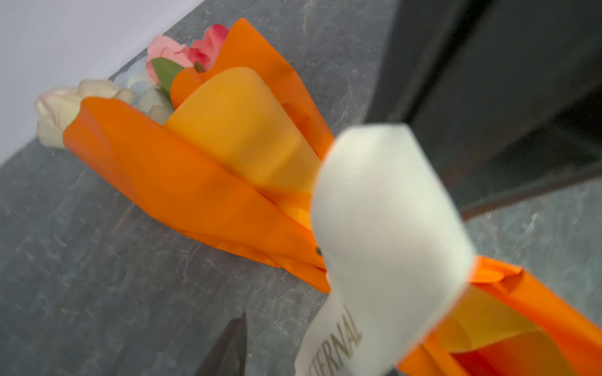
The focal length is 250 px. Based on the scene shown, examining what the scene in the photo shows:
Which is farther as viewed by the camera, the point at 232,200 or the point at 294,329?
the point at 294,329

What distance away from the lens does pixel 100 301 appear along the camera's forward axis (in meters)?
0.223

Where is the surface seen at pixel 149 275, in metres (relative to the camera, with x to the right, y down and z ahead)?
(-0.147, 0.079, 0.230)

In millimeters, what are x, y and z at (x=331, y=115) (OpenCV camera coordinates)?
(35, -79, 290)

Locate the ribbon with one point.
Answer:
(384, 220)

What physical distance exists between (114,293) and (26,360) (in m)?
0.086

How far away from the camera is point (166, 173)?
0.165 metres

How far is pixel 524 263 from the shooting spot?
215 millimetres

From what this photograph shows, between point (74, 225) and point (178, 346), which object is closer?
point (178, 346)

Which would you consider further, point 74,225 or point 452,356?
point 74,225

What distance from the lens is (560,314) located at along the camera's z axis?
148 millimetres

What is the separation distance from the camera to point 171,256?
0.236 meters

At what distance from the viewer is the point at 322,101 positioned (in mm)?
300

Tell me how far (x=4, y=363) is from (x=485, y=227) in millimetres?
446

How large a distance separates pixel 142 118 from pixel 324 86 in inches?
8.15

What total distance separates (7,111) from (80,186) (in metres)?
0.143

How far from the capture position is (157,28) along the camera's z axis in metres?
0.376

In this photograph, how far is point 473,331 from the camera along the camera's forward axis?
0.113 meters
